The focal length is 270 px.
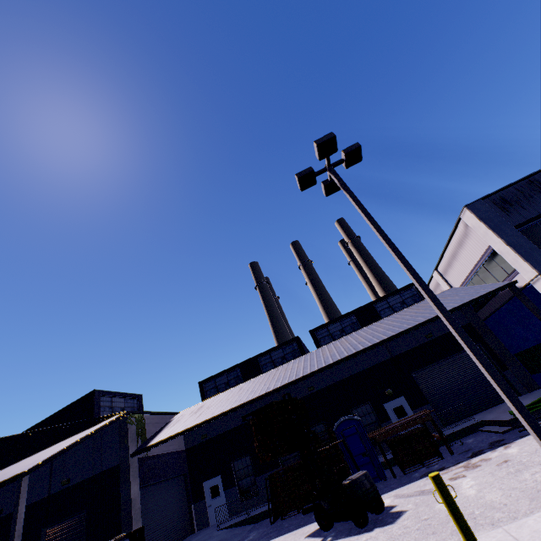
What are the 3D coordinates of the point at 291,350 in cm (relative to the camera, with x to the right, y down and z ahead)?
(195, 754, 2552)

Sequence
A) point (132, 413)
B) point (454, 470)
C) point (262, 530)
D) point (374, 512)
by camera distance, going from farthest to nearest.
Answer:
point (132, 413) → point (262, 530) → point (454, 470) → point (374, 512)

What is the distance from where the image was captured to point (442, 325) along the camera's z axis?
65.3ft

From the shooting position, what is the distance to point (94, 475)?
16.4m

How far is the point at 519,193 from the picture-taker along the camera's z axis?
15.3m

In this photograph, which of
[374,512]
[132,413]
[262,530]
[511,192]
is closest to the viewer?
[374,512]

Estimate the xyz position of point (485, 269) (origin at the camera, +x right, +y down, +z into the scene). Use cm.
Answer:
(1345, -8, 1691)

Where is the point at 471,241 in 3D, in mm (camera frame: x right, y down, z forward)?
(12478, -1813, 16812)

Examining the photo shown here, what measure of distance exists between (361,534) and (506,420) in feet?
29.6

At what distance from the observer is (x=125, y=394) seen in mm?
22203

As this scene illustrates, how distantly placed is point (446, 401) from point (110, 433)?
22.1 metres

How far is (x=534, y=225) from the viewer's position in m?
14.4

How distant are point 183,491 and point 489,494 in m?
19.8

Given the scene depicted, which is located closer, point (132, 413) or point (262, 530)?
point (262, 530)

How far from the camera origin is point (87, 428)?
17922mm

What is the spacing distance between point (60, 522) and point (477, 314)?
2986 cm

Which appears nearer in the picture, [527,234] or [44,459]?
[44,459]

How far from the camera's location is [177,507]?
18.2 m

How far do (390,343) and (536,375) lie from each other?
8.42 meters

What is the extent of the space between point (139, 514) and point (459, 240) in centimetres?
2528

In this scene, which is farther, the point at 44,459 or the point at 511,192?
the point at 511,192

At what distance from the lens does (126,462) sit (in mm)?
15977

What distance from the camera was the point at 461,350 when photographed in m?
18.8
